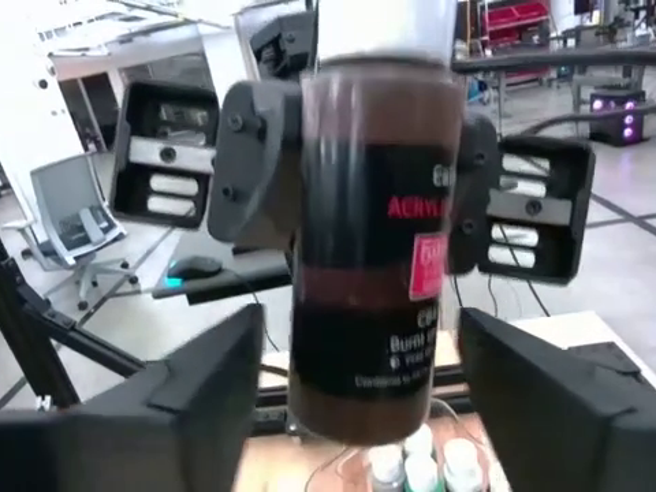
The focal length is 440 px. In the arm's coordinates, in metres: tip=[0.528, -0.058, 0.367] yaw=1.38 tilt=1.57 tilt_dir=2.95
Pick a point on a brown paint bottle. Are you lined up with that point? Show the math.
Brown paint bottle: pixel (383, 93)
Going straight down, the gripper lands at: (365, 323)
Error right in the image ≈ 0.011 m
Error up in the image ≈ -0.004 m
Image right, in the arm's axes = (cos(yaw), sin(yaw)) = (cos(1.38), sin(1.38)) = (0.190, 0.982)
Image up, in the arm's axes = (-sin(yaw), cos(yaw)) = (-0.982, 0.190)
Move = error right * image right + error up * image up = 0.011 * (0.190, 0.982) + (-0.004) * (-0.982, 0.190) = (0.006, 0.010) m
Goal = tip + move = (0.528, -0.058) + (0.006, 0.010) = (0.534, -0.048) m
Distance to move = sqrt(0.006^2 + 0.010^2) = 0.012 m
Lined up (within 0.02 m)? 0.012 < 0.02, so yes
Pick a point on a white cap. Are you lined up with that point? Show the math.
White cap: pixel (410, 32)
Going straight down, the gripper lands at: (365, 323)
Error right in the image ≈ 0.019 m
Error up in the image ≈ 0.003 m
Image right, in the arm's axes = (cos(yaw), sin(yaw)) = (cos(1.38), sin(1.38)) = (0.190, 0.982)
Image up, in the arm's axes = (-sin(yaw), cos(yaw)) = (-0.982, 0.190)
Move = error right * image right + error up * image up = 0.019 * (0.190, 0.982) + 0.003 * (-0.982, 0.190) = (0.001, 0.019) m
Goal = tip + move = (0.528, -0.058) + (0.001, 0.019) = (0.529, -0.039) m
Distance to move = sqrt(0.001^2 + 0.019^2) = 0.019 m
Lined up (within 0.02 m)? 0.019 < 0.02, so yes
